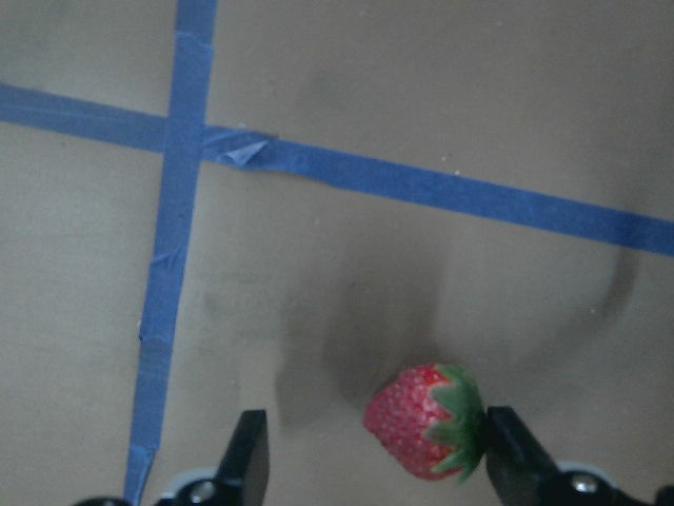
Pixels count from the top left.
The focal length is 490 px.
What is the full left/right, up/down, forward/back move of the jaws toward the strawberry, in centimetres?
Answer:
right 1.1 centimeters, up 1.9 centimeters and back 3.1 centimeters
